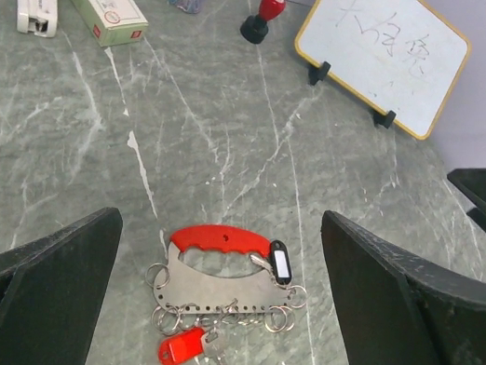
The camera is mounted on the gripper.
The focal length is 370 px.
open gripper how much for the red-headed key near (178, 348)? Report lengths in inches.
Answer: 0.9 in
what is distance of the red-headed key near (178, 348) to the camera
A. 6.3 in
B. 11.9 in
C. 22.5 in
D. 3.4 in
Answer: B
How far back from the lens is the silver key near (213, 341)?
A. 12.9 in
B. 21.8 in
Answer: A
